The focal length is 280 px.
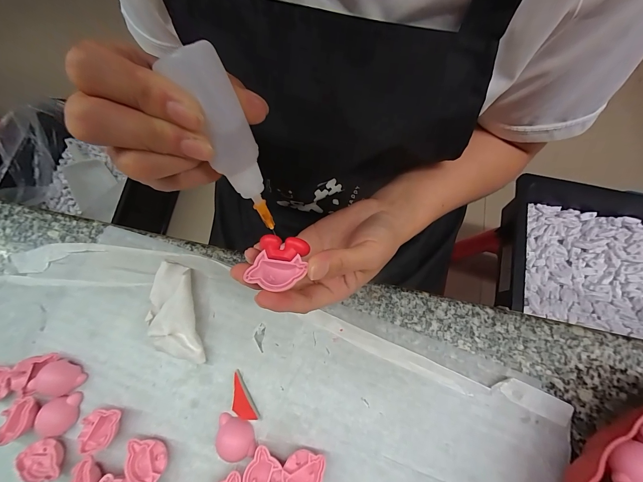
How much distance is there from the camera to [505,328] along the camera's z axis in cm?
23.6

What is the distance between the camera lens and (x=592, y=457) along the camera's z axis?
17.6 cm

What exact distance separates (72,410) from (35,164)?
1.176m

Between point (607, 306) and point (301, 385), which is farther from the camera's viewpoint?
point (607, 306)

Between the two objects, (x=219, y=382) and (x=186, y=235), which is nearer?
(x=219, y=382)

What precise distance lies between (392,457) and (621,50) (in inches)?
12.67

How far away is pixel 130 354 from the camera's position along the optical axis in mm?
241

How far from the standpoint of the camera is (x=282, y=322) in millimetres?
241

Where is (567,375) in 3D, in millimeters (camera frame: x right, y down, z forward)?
(198, 108, 224)

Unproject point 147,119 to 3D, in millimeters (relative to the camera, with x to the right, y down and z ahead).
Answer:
(-68, -47, 109)

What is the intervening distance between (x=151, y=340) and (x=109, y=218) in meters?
0.795

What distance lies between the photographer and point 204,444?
218mm

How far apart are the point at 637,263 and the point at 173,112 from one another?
0.663 m

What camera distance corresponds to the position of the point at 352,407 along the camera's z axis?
222mm

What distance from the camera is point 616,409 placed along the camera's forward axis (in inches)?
8.49

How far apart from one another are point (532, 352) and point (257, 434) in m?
0.232

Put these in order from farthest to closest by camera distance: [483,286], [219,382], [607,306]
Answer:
1. [483,286]
2. [607,306]
3. [219,382]

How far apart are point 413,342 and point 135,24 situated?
14.85 inches

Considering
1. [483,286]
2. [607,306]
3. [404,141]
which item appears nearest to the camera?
[404,141]

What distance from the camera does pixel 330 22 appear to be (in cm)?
17.6

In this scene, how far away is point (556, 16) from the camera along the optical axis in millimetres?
151

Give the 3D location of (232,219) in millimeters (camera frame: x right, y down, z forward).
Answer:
(-122, -30, 382)

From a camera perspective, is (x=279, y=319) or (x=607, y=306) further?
(x=607, y=306)
